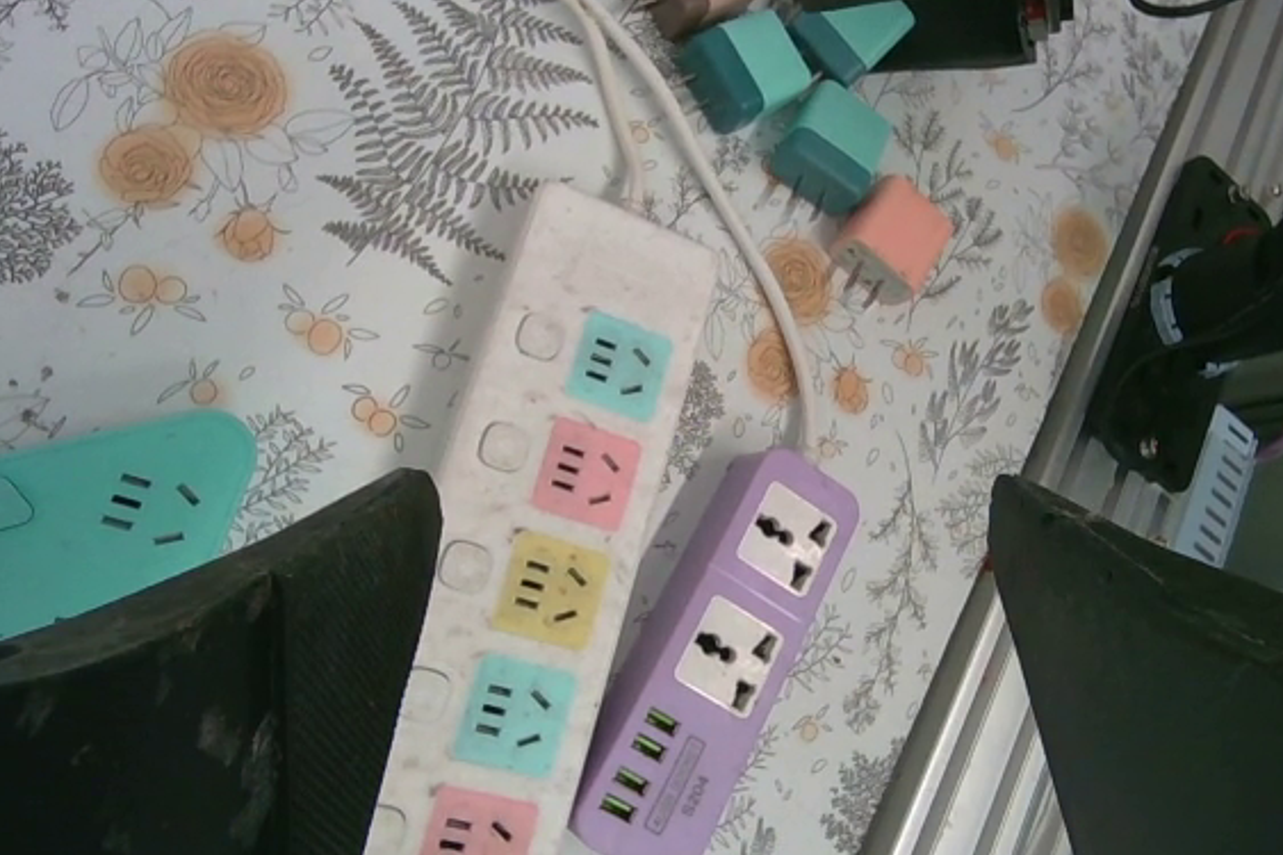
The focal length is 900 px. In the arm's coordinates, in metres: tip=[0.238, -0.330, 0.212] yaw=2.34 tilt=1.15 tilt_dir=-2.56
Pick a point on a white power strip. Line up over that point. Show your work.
White power strip: at (586, 352)
Where the gripper would land: (521, 544)
Error right in the image ≈ 0.020 m
Error up in the image ≈ 0.070 m
Image right, in the arm's axes = (cos(yaw), sin(yaw)) = (cos(2.34), sin(2.34)) = (-0.696, 0.718)
Image up, in the arm's axes = (-sin(yaw), cos(yaw)) = (-0.718, -0.696)
Move = error right × image right + error up × image up = 0.020 × (-0.696, 0.718) + 0.070 × (-0.718, -0.696) = (-0.064, -0.034) m
Target = tip + move = (0.238, -0.330) + (-0.064, -0.034) = (0.174, -0.364) m
Length of the move = √((-0.064)² + (-0.034)²) = 0.072 m
Already lined up (within 0.02 m)? 0.072 ≥ 0.02, so no
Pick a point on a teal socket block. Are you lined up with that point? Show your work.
Teal socket block: at (744, 67)
Where the gripper would land: (521, 544)
Error right in the image ≈ 0.085 m
Error up in the image ≈ 0.203 m
Image right, in the arm's axes = (cos(yaw), sin(yaw)) = (cos(2.34), sin(2.34)) = (-0.696, 0.718)
Image up, in the arm's axes = (-sin(yaw), cos(yaw)) = (-0.718, -0.696)
Move = error right × image right + error up × image up = 0.085 × (-0.696, 0.718) + 0.203 × (-0.718, -0.696) = (-0.205, -0.080) m
Target = tip + move = (0.238, -0.330) + (-0.205, -0.080) = (0.033, -0.410) m
Length of the move = √((-0.205)² + (-0.080)²) = 0.220 m
Lined up (within 0.02 m)? 0.220 ≥ 0.02, so no
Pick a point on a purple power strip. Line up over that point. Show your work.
Purple power strip: at (728, 625)
Where the gripper would land: (521, 544)
Error right in the image ≈ 0.078 m
Error up in the image ≈ -0.027 m
Image right, in the arm's axes = (cos(yaw), sin(yaw)) = (cos(2.34), sin(2.34)) = (-0.696, 0.718)
Image up, in the arm's axes = (-sin(yaw), cos(yaw)) = (-0.718, -0.696)
Move = error right × image right + error up × image up = 0.078 × (-0.696, 0.718) + (-0.027) × (-0.718, -0.696) = (-0.035, 0.075) m
Target = tip + move = (0.238, -0.330) + (-0.035, 0.075) = (0.203, -0.255) m
Length of the move = √((-0.035)² + 0.075²) = 0.083 m
Already lined up (within 0.02 m)? 0.083 ≥ 0.02, so no
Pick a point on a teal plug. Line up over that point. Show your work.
Teal plug: at (844, 44)
Where the gripper would land: (521, 544)
Error right in the image ≈ 0.131 m
Error up in the image ≈ 0.222 m
Image right, in the arm's axes = (cos(yaw), sin(yaw)) = (cos(2.34), sin(2.34)) = (-0.696, 0.718)
Image up, in the arm's axes = (-sin(yaw), cos(yaw)) = (-0.718, -0.696)
Move = error right × image right + error up × image up = 0.131 × (-0.696, 0.718) + 0.222 × (-0.718, -0.696) = (-0.251, -0.060) m
Target = tip + move = (0.238, -0.330) + (-0.251, -0.060) = (-0.013, -0.390) m
Length of the move = √((-0.251)² + (-0.060)²) = 0.258 m
Already lined up (within 0.02 m)? 0.258 ≥ 0.02, so no
